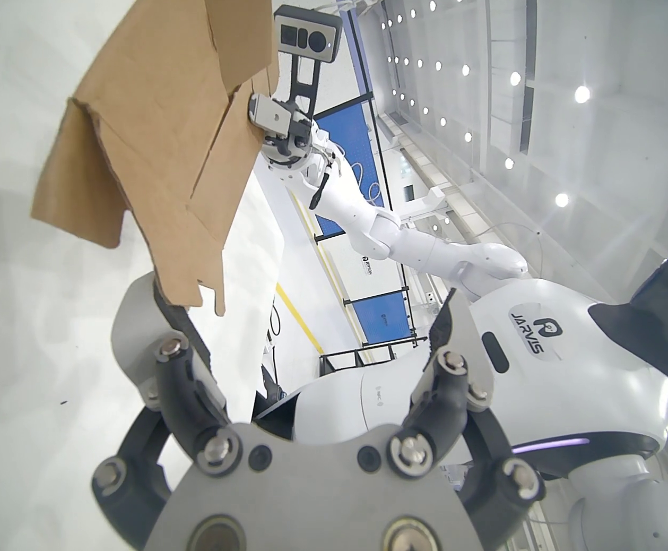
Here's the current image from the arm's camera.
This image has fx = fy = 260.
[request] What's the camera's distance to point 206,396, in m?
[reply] about 0.072m
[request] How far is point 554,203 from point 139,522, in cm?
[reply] about 515.5cm
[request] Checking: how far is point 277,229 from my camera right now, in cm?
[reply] about 75.5cm
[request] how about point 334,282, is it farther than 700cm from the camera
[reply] no
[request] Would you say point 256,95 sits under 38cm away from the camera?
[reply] yes
